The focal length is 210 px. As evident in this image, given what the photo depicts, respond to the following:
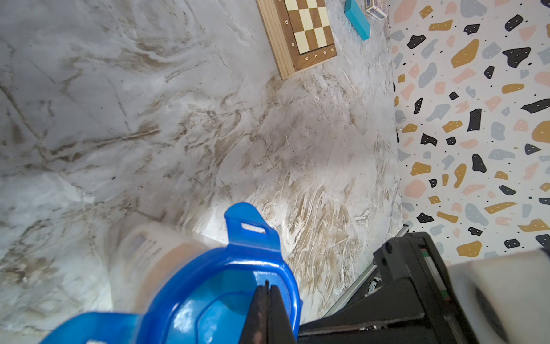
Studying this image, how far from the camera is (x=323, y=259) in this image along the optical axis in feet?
1.241

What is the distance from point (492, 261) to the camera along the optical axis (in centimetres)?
7.3

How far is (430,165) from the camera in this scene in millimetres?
645

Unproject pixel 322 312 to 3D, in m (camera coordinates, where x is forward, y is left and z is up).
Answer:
(0.373, -0.087, -0.240)

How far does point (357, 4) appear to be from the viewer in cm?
46.9

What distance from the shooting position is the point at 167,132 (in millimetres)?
204

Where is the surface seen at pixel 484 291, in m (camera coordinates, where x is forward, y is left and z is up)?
(0.074, -0.074, -0.039)

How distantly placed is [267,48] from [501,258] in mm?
303

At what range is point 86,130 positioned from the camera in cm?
16.3

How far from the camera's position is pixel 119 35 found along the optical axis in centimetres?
17.9

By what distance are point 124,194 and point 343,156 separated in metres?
0.371

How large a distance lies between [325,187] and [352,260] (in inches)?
7.20

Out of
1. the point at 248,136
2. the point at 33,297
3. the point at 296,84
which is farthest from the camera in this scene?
the point at 296,84

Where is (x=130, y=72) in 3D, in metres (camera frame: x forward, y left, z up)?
(0.184, 0.129, 0.082)

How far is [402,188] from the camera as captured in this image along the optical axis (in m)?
0.680

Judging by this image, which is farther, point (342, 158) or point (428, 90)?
point (428, 90)

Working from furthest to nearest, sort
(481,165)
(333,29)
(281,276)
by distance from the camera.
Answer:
(481,165), (333,29), (281,276)

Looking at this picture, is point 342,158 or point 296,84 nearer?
point 296,84

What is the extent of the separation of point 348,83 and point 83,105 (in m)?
0.432

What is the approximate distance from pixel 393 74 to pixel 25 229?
81.6 cm

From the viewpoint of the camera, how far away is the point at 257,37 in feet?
0.923

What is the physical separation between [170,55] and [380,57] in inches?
21.18

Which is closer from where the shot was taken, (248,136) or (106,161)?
(106,161)
